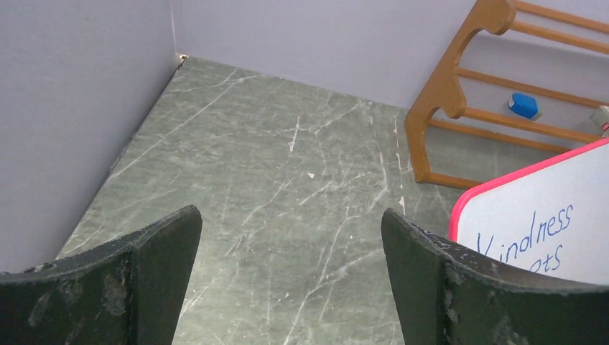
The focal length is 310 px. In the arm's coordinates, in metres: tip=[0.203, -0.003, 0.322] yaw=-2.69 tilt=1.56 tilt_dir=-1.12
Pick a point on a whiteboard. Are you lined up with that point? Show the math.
Whiteboard: pixel (529, 218)
Spot straight below the gripper: (243, 339)
Gap right in the picture: about 0.267 m
Gap up in the picture: about 0.086 m
Picture right, in the arm's axes = (cos(yaw), sin(yaw)) = (cos(-2.69), sin(-2.69)) = (-0.900, -0.436)
Picture up, in the arm's axes = (-sin(yaw), cos(yaw)) = (0.436, -0.900)
Move = gap right * picture right + gap up * picture up = 0.267 * (-0.900, -0.436) + 0.086 * (0.436, -0.900) = (-0.203, -0.194) m
Target = tip + move = (0.203, -0.003) + (-0.203, -0.194) = (0.000, -0.197) m
Length of the move = sqrt((-0.203)^2 + (-0.194)^2) = 0.281 m
Lined up (within 0.02 m)? 0.281 >= 0.02, so no
